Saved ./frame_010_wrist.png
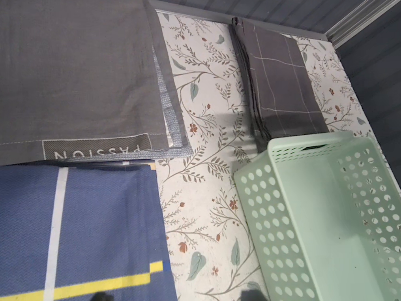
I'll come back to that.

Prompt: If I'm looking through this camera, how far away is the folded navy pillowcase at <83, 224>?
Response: approx. 24.2 cm

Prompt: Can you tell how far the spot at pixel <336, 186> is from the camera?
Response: approx. 51.2 cm

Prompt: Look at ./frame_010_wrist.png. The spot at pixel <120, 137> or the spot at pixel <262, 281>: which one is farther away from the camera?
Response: the spot at pixel <262, 281>

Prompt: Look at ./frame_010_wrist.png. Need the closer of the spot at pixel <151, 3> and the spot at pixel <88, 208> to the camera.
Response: the spot at pixel <88, 208>

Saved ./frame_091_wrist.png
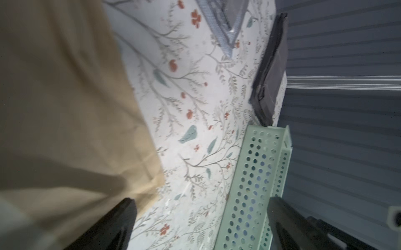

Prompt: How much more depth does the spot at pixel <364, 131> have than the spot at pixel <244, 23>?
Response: approx. 27.4 cm

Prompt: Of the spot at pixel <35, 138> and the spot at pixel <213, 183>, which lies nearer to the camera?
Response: the spot at pixel <35, 138>

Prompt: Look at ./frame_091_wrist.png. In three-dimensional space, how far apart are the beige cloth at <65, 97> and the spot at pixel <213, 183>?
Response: approx. 22.8 cm

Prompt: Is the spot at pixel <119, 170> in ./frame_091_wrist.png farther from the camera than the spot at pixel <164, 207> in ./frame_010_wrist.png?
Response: no

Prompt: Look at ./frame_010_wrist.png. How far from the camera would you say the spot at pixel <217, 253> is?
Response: approx. 33.1 cm

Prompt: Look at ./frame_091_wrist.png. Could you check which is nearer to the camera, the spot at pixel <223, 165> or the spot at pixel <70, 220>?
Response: the spot at pixel <70, 220>

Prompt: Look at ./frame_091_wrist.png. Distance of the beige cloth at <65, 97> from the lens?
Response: approx. 8.4 cm

